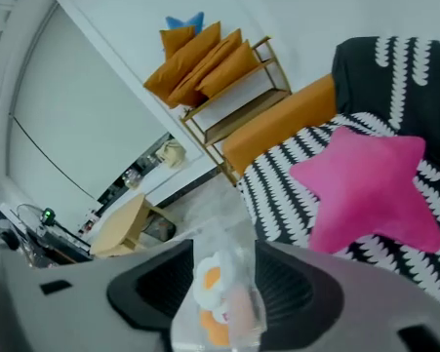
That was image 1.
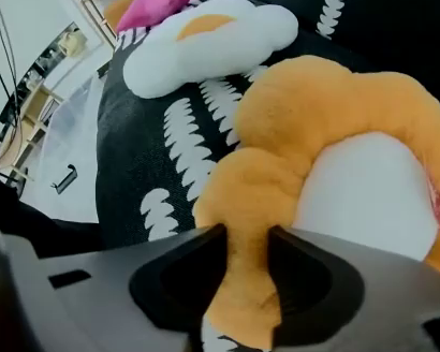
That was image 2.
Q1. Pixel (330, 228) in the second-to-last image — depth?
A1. Somewhere near 21.7 centimetres.

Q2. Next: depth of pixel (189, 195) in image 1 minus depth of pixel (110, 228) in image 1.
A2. Roughly 47.5 centimetres.

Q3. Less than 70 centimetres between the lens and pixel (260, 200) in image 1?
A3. Yes

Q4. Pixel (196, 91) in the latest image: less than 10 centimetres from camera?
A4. No

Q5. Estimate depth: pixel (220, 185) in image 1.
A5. It's 134.9 centimetres away.

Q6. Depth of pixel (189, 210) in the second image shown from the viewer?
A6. I'd estimate 18.2 centimetres.

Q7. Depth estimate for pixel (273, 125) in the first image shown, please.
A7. Its depth is about 52.5 centimetres.

